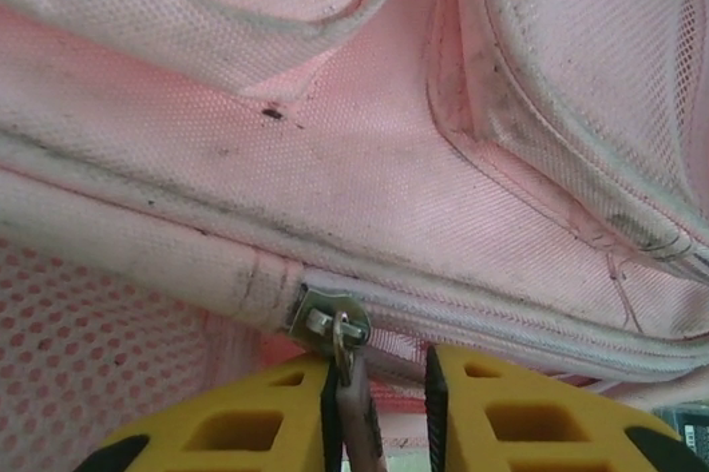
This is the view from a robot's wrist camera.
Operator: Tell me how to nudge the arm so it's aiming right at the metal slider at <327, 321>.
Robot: left 1.0 cm, up 1.7 cm
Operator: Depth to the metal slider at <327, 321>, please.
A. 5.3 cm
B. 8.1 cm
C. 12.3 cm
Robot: B
